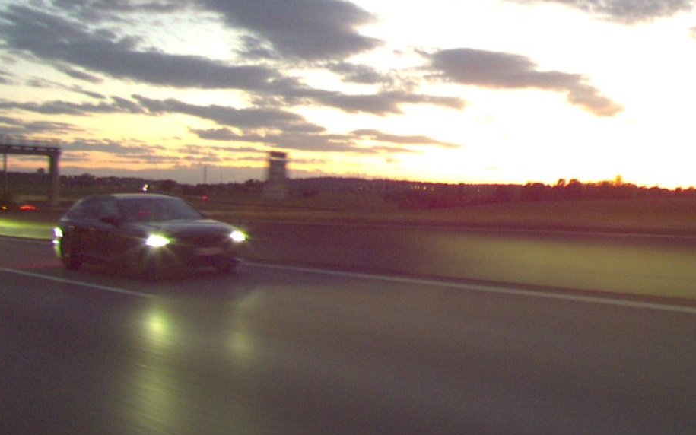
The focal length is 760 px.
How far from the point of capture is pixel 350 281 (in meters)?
12.8

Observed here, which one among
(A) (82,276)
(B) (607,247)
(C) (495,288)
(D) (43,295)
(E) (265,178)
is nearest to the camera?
(B) (607,247)

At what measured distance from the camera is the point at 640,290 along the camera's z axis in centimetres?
986

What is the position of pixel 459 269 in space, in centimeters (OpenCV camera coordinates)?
(189, 85, 1263)

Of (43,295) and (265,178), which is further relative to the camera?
(265,178)

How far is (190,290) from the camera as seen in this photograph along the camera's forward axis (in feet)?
40.4

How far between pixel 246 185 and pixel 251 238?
121ft

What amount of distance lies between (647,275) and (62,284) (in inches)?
371

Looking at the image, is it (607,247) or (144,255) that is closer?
(607,247)

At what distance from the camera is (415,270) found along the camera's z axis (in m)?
13.4

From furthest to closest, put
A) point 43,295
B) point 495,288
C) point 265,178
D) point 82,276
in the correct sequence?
point 265,178, point 82,276, point 43,295, point 495,288

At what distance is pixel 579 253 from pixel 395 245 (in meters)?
4.04

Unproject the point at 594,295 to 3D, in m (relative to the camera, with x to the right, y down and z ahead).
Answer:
(3.39, 1.06, 10.12)

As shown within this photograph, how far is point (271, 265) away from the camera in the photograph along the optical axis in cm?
1659

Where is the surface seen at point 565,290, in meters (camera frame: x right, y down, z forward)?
(3.13, 1.04, 10.63)

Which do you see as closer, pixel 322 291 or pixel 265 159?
pixel 322 291

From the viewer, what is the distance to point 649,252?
9962 millimetres

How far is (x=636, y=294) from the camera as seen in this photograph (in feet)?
32.4

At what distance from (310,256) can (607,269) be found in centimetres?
701

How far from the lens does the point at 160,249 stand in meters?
16.2

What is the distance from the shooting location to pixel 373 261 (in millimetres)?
14406

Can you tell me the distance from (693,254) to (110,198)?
501 inches

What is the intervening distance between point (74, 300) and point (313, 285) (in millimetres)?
3418
